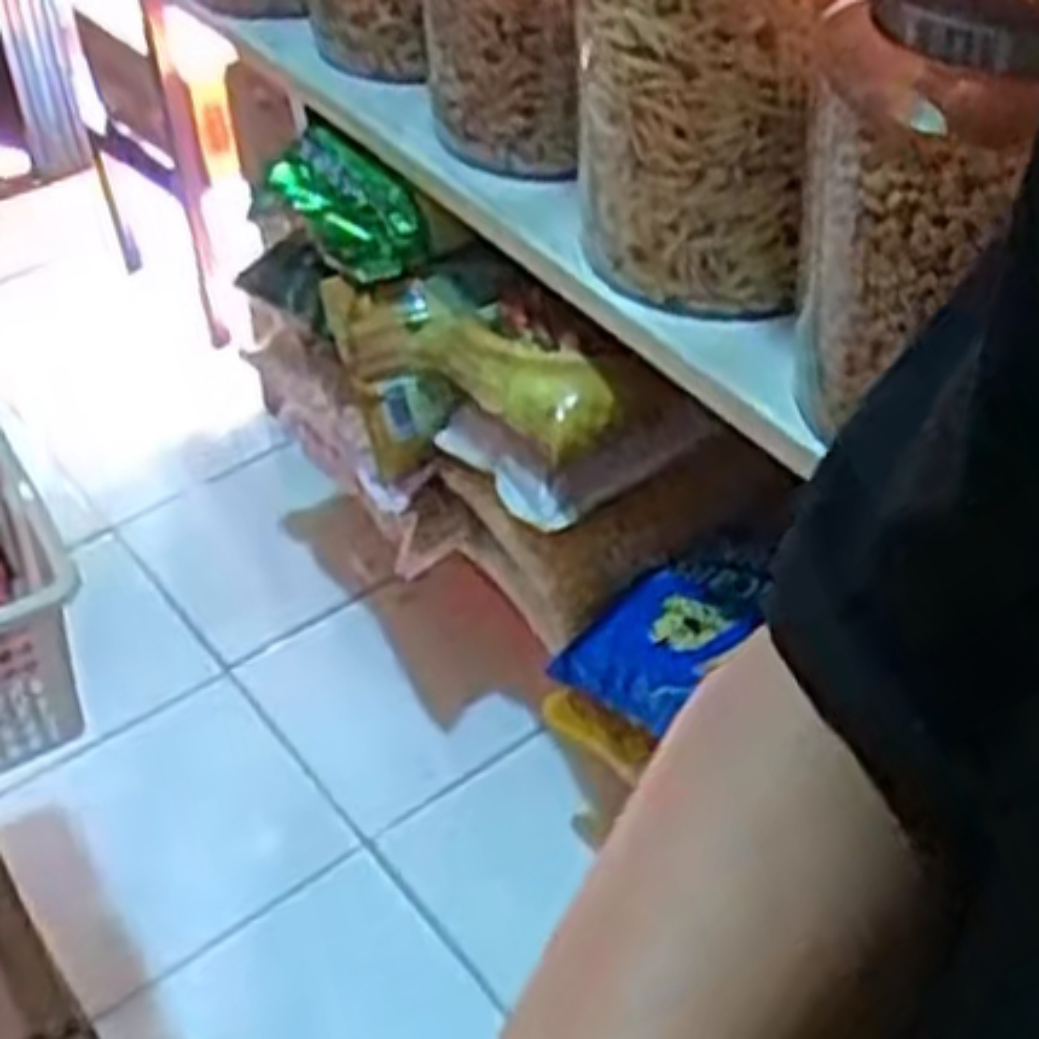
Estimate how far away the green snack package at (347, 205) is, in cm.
159.3
